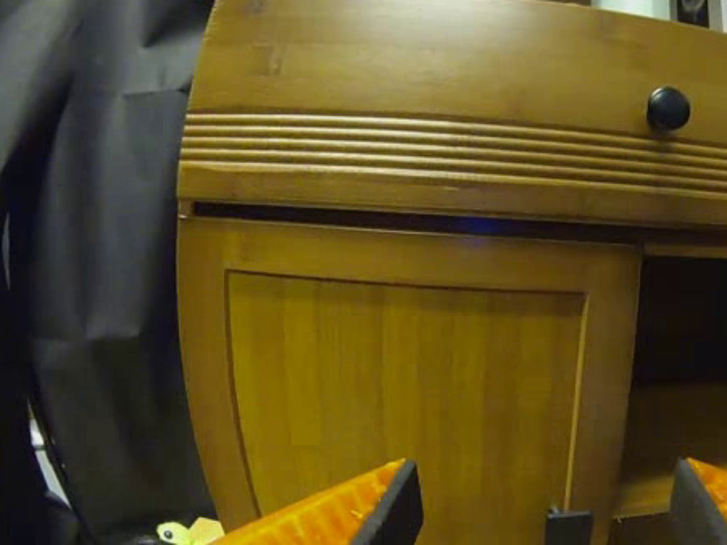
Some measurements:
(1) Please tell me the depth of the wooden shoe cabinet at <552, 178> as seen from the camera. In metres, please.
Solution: approximately 0.249m
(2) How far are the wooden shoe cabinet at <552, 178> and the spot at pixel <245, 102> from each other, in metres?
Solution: approximately 0.175m
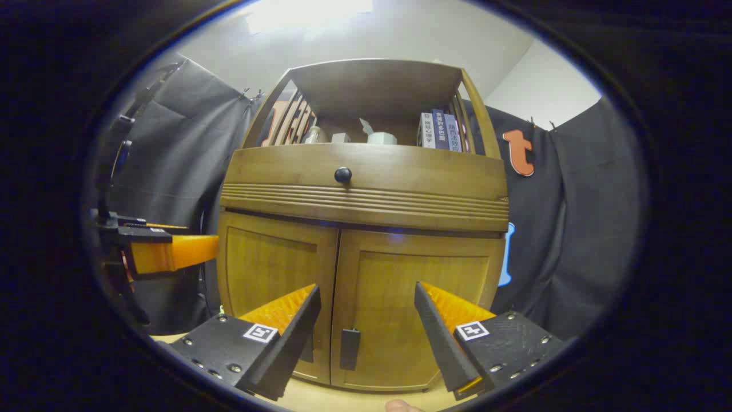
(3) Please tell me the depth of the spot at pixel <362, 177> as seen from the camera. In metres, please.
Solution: approximately 0.278m
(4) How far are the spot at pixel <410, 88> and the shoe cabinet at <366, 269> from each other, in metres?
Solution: approximately 0.670m
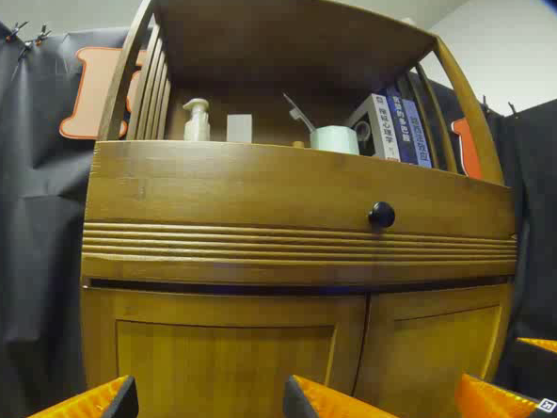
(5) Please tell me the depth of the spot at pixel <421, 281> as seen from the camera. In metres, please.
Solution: approximately 0.276m
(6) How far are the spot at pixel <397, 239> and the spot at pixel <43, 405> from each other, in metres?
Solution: approximately 0.813m
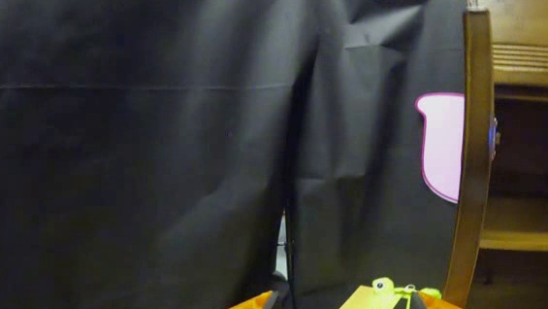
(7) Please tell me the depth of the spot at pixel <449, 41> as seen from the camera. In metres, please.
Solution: approximately 0.628m
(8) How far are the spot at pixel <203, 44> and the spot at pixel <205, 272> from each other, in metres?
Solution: approximately 0.463m
